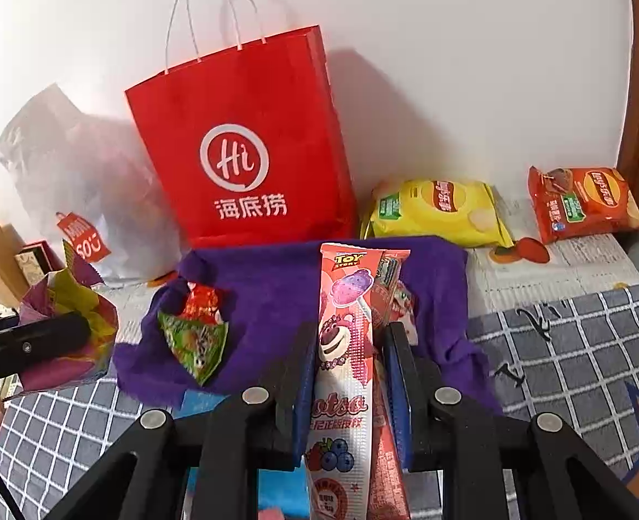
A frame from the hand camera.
The long pink lollipop packet at x=351, y=393 lies at roughly 89 millimeters from the camera.
The yellow chip bag at x=432, y=207 sits 404 millimeters from the camera.
The grey checked blanket at x=591, y=354 has a depth from the camera of 242 millimeters.
The image puts the surface at x=172, y=320 at a depth of 311 millimeters.
The orange chip bag at x=583, y=201 sits 356 millimeters from the camera.
The depth of the surface at x=613, y=76 is 296 millimeters.
For the surface at x=219, y=345 versus the surface at x=240, y=237, the deeper object is the surface at x=240, y=237.
